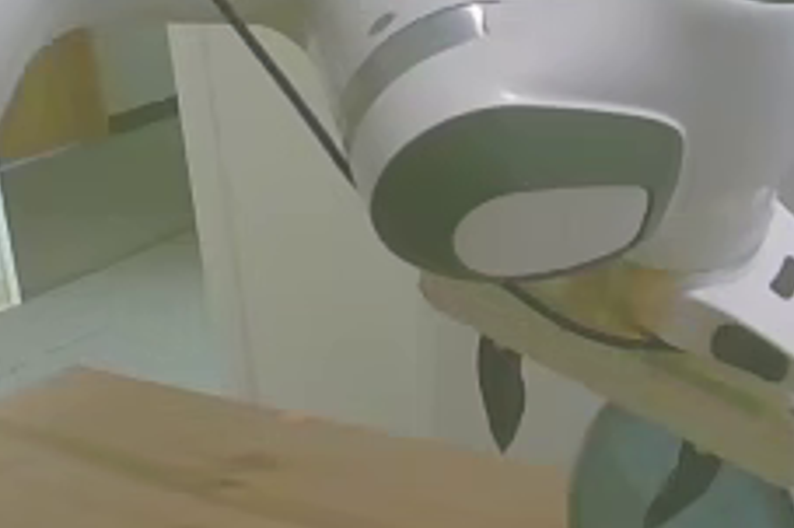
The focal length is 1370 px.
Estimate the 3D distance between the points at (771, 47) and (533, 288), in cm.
19.6
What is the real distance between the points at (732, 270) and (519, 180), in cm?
13.5
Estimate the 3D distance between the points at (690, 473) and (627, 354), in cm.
7.9
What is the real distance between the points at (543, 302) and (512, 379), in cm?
7.1
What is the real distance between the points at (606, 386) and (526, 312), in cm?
5.0
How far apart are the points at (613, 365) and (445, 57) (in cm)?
21.5
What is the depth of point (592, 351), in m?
0.621
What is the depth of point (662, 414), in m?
0.619
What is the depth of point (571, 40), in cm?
45.8
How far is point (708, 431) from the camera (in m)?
0.608
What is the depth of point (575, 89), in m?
0.459
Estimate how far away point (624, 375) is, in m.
0.619
